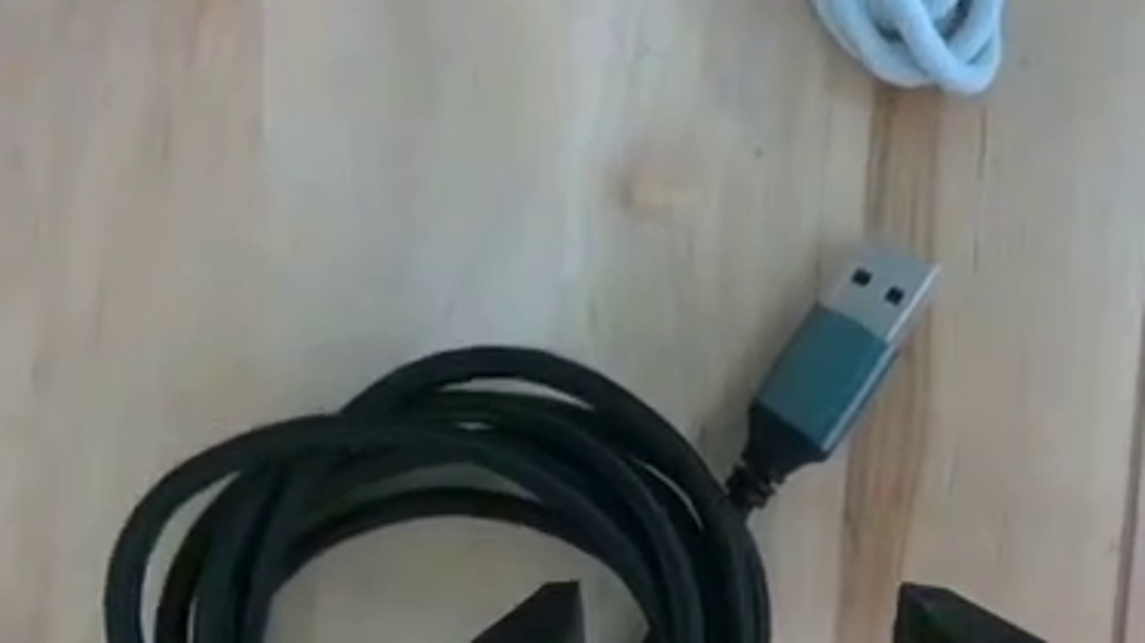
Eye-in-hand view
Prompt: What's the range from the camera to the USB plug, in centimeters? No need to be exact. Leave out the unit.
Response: 14

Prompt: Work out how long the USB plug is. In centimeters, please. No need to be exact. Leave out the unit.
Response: 4

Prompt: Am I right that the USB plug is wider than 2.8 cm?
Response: nope

